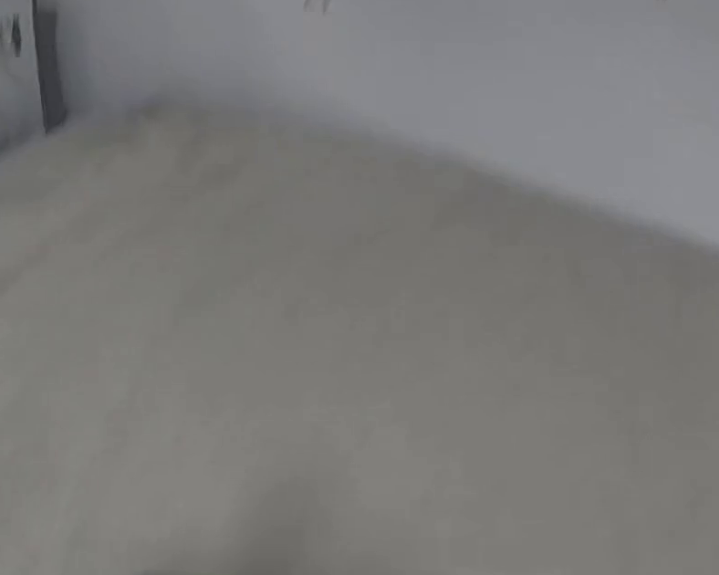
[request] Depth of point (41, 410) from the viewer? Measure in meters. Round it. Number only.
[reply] 0.32
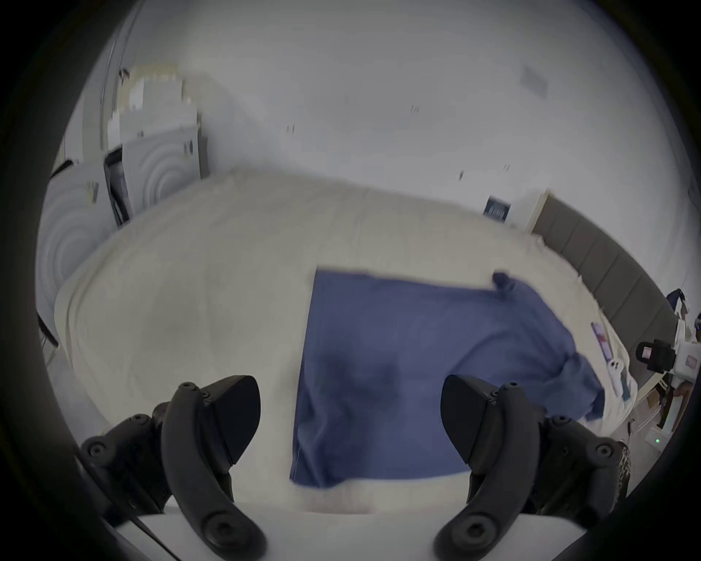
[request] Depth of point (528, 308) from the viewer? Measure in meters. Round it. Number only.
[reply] 0.39
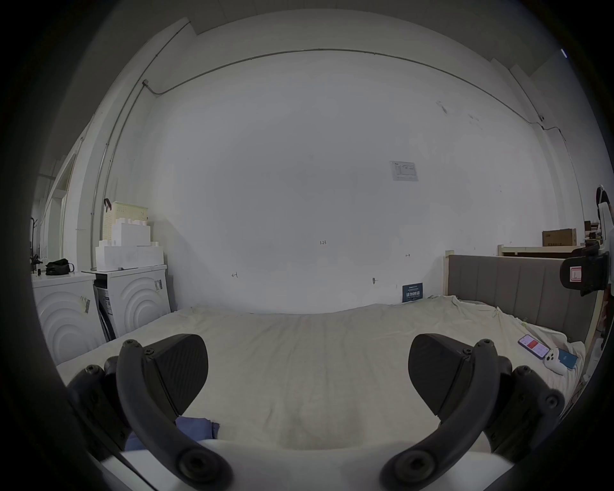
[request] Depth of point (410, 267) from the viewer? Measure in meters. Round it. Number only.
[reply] 1.17
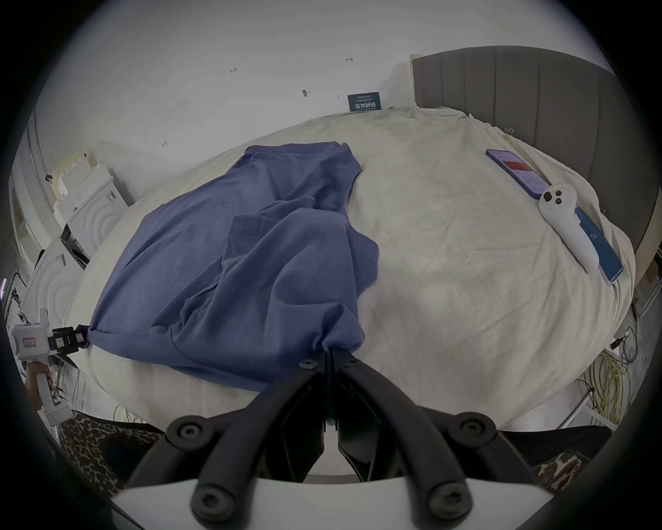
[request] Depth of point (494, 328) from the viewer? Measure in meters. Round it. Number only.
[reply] 0.11
